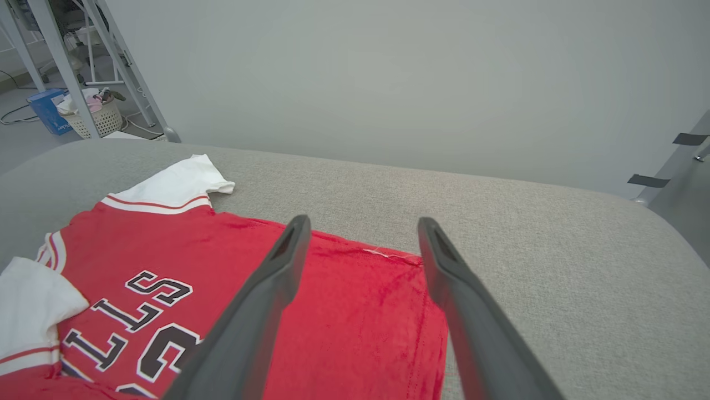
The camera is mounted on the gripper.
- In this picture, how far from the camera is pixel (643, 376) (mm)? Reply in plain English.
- It's 193 mm away.
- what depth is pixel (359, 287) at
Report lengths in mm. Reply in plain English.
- Somewhere near 252 mm.
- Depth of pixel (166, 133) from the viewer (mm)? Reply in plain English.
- The depth is 806 mm.
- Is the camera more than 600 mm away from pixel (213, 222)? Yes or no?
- No
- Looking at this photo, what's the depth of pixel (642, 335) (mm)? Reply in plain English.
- That's 216 mm.
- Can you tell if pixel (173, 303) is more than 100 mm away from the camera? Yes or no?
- Yes
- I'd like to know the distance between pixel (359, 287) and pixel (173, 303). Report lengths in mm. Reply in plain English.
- 170 mm
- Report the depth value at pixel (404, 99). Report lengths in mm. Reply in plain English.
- Its depth is about 519 mm.
